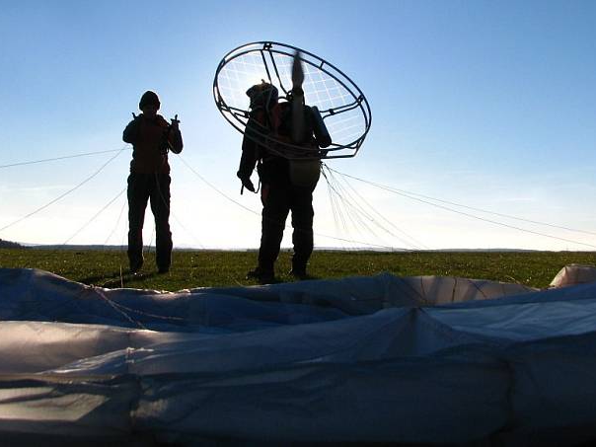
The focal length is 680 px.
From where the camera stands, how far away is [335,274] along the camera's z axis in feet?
28.3

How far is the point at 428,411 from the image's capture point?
80.2 inches

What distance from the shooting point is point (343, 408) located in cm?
202

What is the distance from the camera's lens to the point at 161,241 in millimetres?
8814

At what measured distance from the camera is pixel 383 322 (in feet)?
8.59

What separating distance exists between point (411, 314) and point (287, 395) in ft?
2.56

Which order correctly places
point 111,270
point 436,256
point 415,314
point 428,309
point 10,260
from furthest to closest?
point 436,256
point 10,260
point 111,270
point 428,309
point 415,314

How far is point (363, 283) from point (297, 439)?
282cm

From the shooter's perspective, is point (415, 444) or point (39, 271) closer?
point (415, 444)

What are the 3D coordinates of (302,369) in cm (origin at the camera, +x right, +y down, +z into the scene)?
(1, 45, 209)

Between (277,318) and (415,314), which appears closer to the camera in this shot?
(415,314)

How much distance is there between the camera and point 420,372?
207cm

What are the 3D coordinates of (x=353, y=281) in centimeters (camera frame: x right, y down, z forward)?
(40, 41, 479)

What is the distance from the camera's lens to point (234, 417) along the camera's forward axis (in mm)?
2013

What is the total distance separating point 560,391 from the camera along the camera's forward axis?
2103 millimetres

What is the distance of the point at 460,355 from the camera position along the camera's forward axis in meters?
2.12

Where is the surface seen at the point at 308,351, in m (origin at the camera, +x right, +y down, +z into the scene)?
(0.04, 0.48, 2.52)

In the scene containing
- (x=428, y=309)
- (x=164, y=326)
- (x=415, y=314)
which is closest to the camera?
(x=415, y=314)

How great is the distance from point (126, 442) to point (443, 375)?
0.97 meters

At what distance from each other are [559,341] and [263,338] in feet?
3.52

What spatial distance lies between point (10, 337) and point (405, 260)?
10.9 metres

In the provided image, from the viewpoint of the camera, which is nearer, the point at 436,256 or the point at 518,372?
the point at 518,372

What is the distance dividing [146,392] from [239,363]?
17.1 inches
